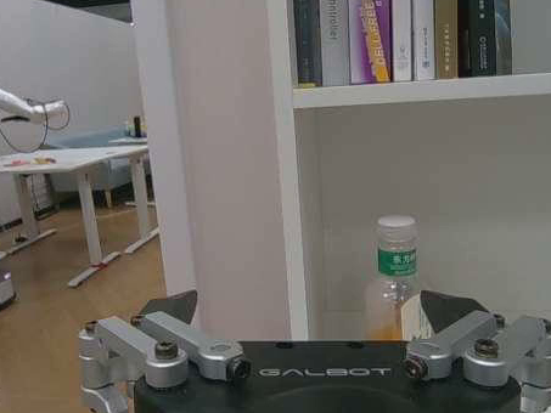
Query: The point at (116,117) — depth? Roughly is fine.
Result: 527 cm.
Query: Next: depth of the point at (136,250) minus depth of the point at (490,185). Roughly is fine.
Result: 272 cm.
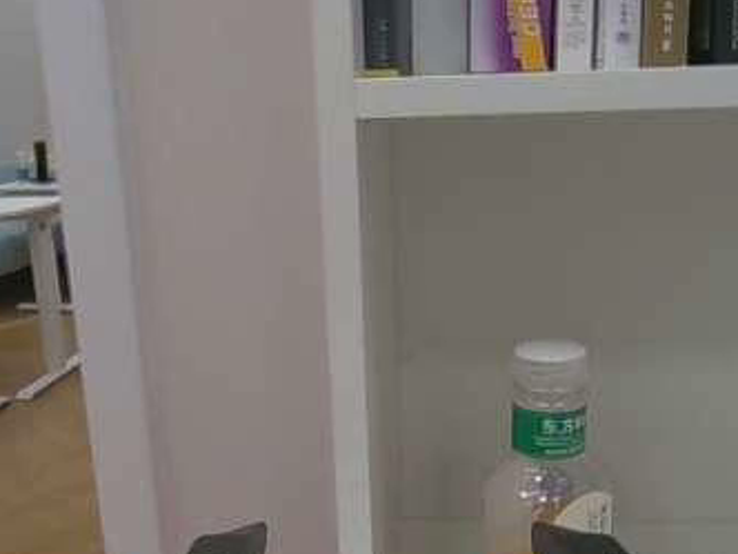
Query: The point at (592,299) — depth? Roughly is fine.
Result: 67 cm.
Query: Next: depth of the point at (130,7) minus depth of the point at (576,443). Roughly is fine.
Result: 20 cm.
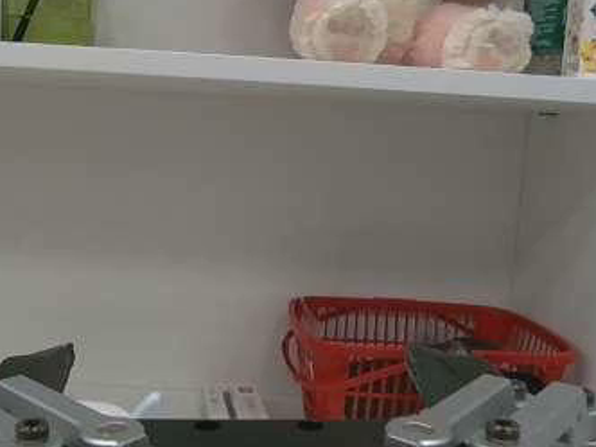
Query: The point at (562,180) — depth? Roughly is fine.
Result: 72 cm.
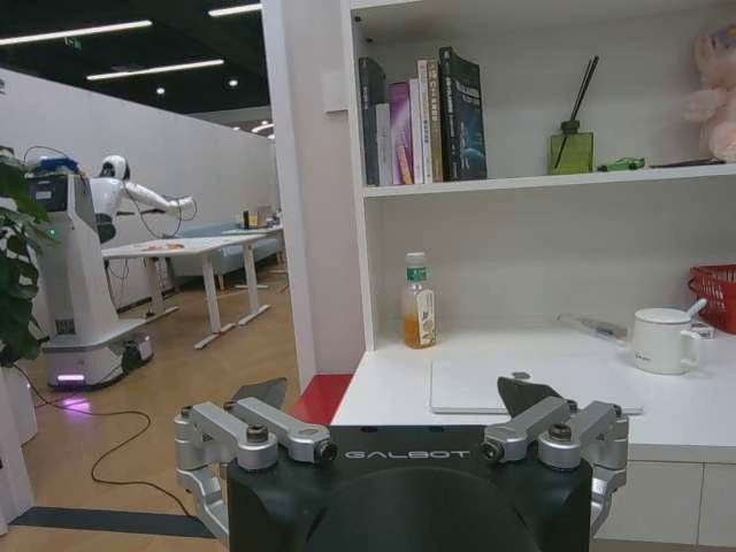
Query: The point at (557,55) — depth? Roughly is fine.
Result: 15 cm.
